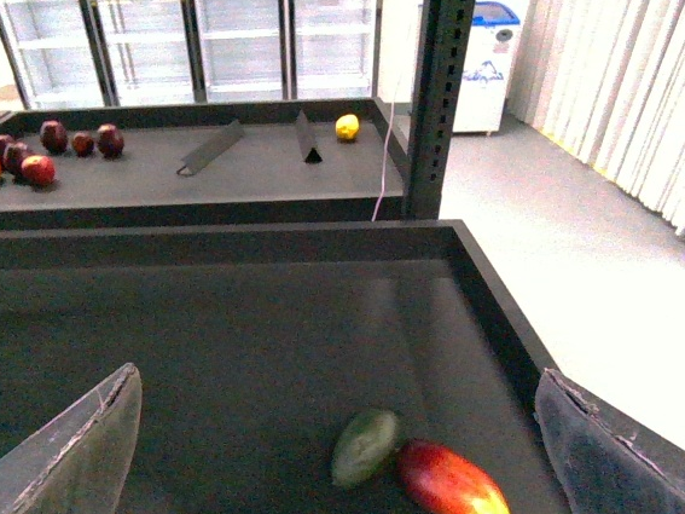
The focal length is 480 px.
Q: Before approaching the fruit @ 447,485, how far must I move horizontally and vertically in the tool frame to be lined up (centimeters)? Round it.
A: The gripper should go 14 cm right and 34 cm down.
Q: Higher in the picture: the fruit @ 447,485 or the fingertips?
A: The fingertips are higher in the picture.
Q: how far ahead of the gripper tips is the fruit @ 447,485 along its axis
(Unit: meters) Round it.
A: Approximately 0.22 m.
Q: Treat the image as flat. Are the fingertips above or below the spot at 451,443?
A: The fingertips appear above the spot at 451,443 in the image.
